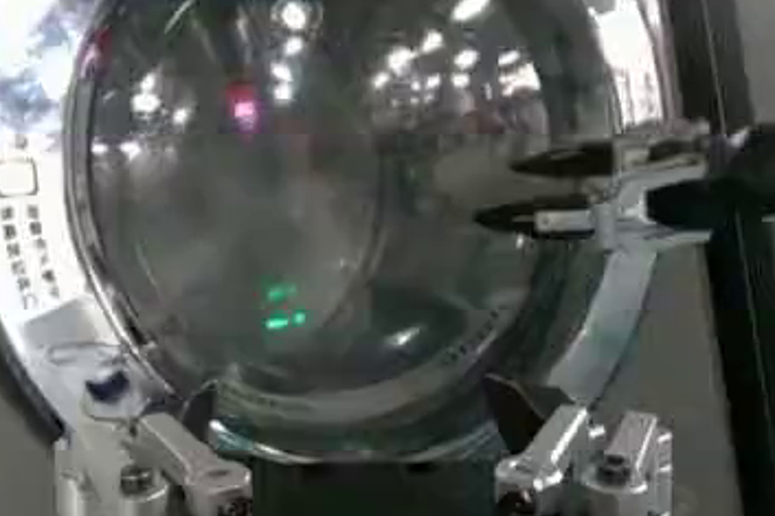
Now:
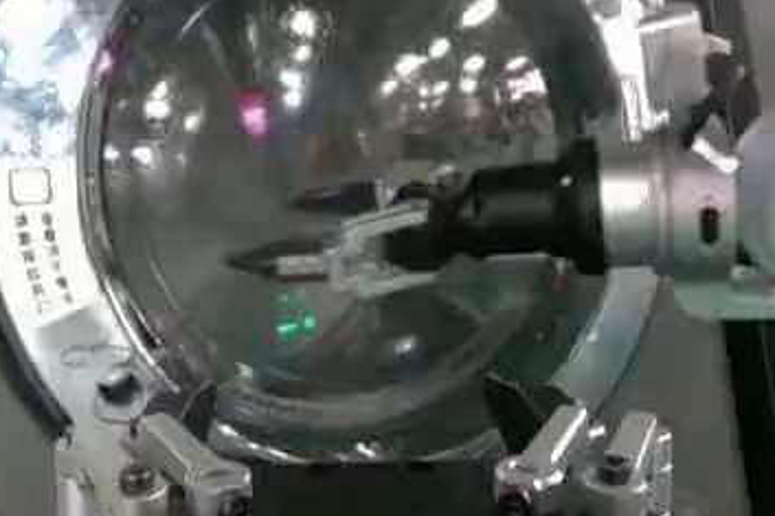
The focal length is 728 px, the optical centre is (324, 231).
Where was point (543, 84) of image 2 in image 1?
[536, 79]
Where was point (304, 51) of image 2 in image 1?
[294, 44]
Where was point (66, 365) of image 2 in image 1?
[54, 362]
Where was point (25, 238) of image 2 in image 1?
[10, 231]
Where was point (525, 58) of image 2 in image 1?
[518, 52]
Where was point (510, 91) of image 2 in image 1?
[502, 86]
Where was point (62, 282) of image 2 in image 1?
[49, 276]
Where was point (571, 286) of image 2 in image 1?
[564, 280]
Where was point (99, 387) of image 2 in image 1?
[88, 385]
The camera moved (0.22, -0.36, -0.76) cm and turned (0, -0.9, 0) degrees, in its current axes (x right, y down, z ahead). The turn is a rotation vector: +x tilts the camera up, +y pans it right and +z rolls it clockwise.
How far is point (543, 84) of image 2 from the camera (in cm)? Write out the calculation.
In image 1: (536, 79)
Lens distortion: small
Without the rotation = (536, 79) rotated by (0, 0.9, 0) degrees = (548, 78)
Parallax in y = 78 - 84 = -6 px, too small to triangulate
Depth by eye ≈ 60.3 cm
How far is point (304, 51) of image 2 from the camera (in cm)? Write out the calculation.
In image 1: (294, 44)
Lens distortion: small
Without the rotation = (294, 44) rotated by (0, 0.9, 0) degrees = (305, 44)
Parallax in y = 44 - 51 = -7 px, too small to triangulate
Depth by eye ≈ 53.9 cm
